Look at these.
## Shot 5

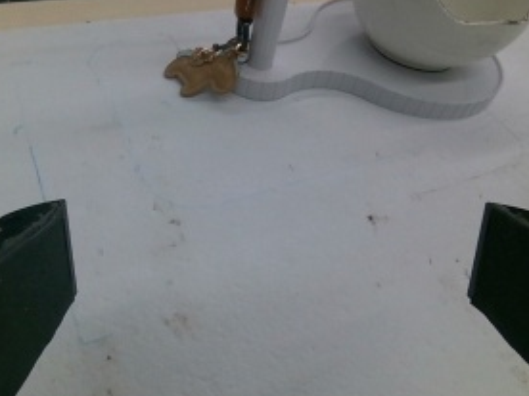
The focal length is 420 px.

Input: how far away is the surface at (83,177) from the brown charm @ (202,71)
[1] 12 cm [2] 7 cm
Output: 1
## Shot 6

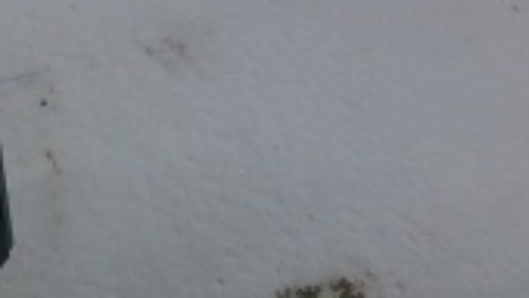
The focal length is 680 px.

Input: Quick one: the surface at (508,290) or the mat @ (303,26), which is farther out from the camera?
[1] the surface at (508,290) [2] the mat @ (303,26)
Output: 2
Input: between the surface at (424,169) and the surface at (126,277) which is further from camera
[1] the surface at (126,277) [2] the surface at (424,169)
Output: 2
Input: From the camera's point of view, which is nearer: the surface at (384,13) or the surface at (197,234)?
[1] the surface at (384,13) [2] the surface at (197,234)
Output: 2
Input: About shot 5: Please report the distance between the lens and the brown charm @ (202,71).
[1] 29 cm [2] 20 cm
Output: 1
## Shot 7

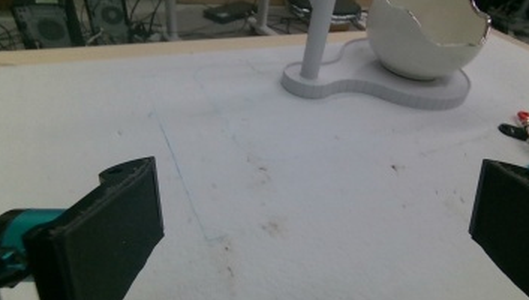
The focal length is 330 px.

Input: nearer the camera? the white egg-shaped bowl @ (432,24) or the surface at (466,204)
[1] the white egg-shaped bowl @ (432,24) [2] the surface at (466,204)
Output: 2
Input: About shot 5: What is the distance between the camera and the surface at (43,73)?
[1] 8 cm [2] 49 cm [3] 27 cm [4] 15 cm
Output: 3
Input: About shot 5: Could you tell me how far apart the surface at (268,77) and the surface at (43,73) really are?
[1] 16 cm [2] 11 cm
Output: 1
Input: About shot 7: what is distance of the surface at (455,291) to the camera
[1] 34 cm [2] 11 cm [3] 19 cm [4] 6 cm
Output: 3
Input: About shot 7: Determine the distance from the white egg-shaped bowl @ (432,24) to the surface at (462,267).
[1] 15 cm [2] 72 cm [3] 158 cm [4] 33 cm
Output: 4
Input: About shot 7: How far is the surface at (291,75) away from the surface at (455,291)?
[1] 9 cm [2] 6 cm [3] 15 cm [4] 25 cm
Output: 4
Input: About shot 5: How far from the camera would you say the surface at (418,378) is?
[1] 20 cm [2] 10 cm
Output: 1
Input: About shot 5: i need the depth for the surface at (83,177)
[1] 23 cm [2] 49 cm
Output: 1
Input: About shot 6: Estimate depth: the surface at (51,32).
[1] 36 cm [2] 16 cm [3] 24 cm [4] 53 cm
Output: 2
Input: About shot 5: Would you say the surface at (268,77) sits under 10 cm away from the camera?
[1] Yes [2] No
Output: 2
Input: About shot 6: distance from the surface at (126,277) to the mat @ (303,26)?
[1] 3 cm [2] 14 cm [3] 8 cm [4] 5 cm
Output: 3
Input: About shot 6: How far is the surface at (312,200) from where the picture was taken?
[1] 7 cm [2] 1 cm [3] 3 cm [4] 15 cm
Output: 4
